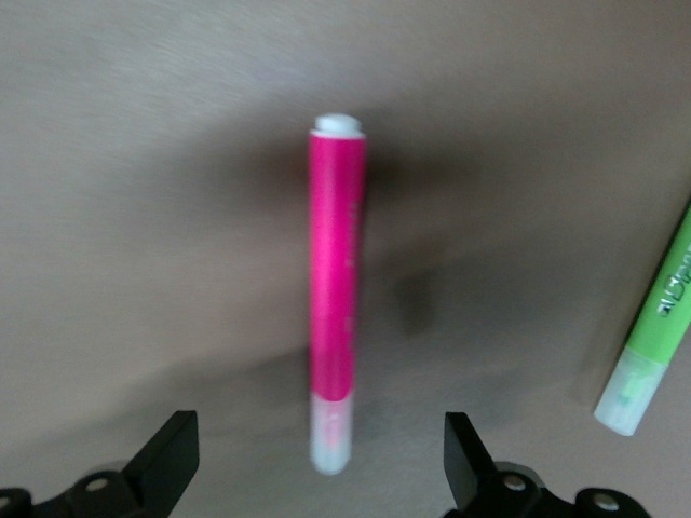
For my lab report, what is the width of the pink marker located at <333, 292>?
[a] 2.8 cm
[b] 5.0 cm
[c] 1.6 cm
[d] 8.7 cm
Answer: c
